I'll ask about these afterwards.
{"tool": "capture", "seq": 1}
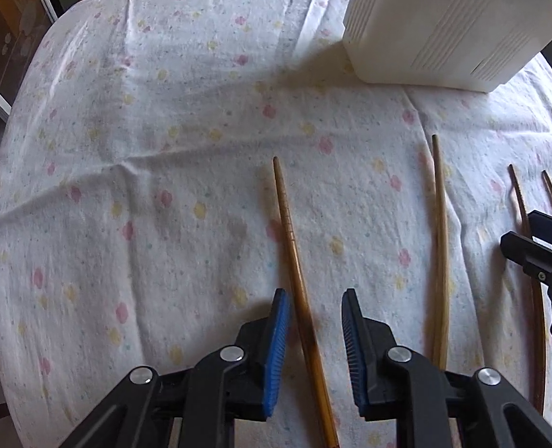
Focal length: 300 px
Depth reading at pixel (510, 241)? around 5.3 in
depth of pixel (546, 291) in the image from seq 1 around 5.4 in
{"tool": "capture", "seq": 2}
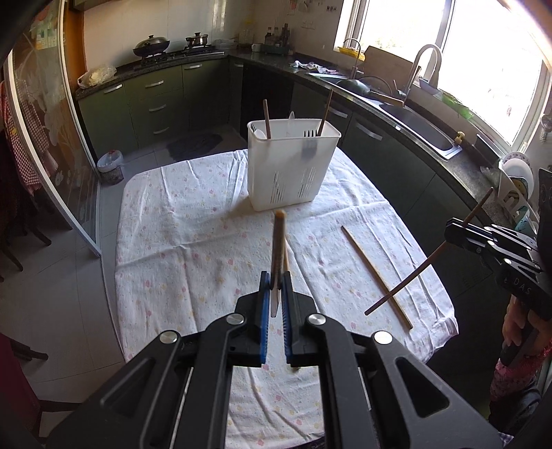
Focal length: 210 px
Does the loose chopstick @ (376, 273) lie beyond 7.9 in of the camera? yes
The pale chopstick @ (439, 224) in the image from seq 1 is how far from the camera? around 5.7 in
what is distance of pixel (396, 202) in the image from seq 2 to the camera around 28.5 in
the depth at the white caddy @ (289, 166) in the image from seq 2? around 12.8 in
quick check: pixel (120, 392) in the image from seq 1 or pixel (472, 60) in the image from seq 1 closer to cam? pixel (120, 392) in the image from seq 1
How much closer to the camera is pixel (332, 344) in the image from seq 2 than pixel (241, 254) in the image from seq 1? 2.8 in
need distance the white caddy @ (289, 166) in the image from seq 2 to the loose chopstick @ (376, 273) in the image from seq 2 around 9.3 in
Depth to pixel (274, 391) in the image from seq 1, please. around 2.9 in
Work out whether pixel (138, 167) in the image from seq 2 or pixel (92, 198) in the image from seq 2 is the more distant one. pixel (138, 167) in the image from seq 2
